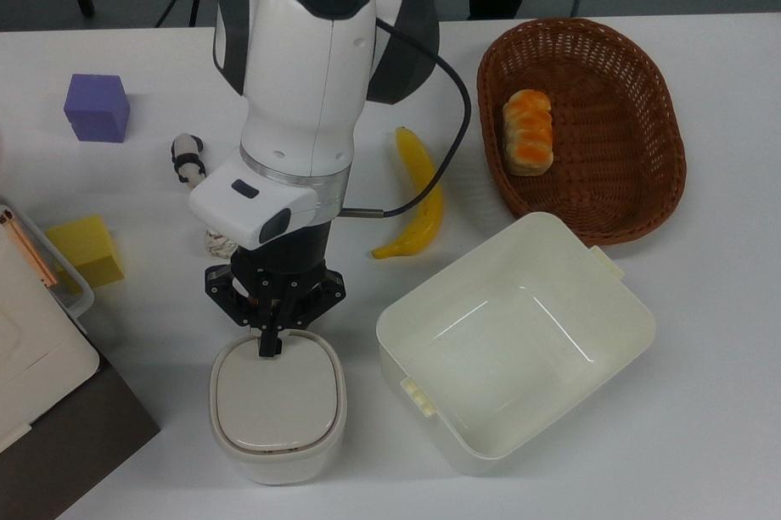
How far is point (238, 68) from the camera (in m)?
0.555
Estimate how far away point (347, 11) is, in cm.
48.5
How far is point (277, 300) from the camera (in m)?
0.677
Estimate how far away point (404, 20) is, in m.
0.587
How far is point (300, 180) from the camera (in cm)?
55.2
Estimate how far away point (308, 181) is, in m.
0.555
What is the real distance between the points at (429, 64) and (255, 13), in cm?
16.7
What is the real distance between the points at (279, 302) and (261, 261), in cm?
7.3
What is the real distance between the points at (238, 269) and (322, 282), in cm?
7.8
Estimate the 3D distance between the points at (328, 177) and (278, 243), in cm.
7.4
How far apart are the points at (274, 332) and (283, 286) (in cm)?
6.0
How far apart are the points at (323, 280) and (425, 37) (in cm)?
22.0
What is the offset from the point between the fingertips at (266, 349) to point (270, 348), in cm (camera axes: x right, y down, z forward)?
0.5, -0.2, -1.1
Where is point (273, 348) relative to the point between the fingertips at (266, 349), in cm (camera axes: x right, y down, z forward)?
0.8, -0.3, -1.6
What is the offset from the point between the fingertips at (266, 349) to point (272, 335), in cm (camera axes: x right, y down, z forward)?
0.9, -1.5, -2.7
